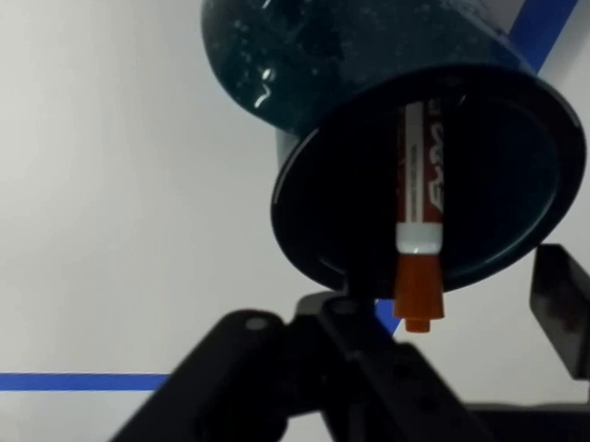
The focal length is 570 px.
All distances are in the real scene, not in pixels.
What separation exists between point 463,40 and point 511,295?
26.8 centimetres

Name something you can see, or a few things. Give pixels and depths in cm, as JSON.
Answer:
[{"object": "marker", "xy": [419, 275], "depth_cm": 20.1}, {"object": "cup", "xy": [406, 19], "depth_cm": 17.4}]

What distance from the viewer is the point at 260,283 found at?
356 mm

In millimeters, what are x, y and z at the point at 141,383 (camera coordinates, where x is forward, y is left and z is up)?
(427, 110, -118)

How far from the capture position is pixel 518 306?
398 mm

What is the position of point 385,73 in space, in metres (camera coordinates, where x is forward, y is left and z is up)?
(0.154, -0.025, 0.041)

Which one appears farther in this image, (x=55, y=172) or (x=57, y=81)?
(x=55, y=172)

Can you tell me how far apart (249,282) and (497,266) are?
17.9 cm

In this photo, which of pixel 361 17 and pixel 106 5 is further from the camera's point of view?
pixel 106 5

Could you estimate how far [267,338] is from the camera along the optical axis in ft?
0.374

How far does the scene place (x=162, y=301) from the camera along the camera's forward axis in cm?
35.9

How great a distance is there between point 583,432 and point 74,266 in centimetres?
29.3

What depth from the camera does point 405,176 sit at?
7.93 inches

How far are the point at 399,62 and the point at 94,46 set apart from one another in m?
0.136

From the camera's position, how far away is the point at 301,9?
19.9 centimetres

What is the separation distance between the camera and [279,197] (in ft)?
0.569

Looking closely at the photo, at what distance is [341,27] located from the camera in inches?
7.19

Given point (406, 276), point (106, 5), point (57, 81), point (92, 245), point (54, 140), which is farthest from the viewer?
point (92, 245)
